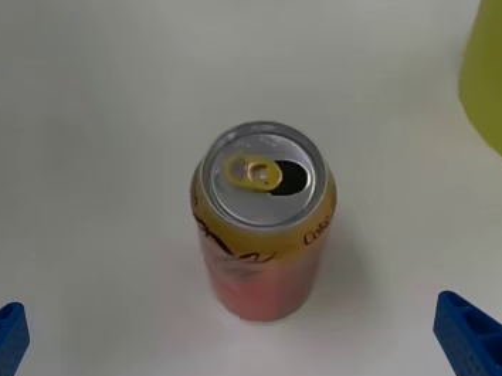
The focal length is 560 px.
what depth is the can at
Report lengths in cm.
=> Around 23.6 centimeters.
What would you say the width of the can is, in cm?
=> Around 5.9 centimeters.
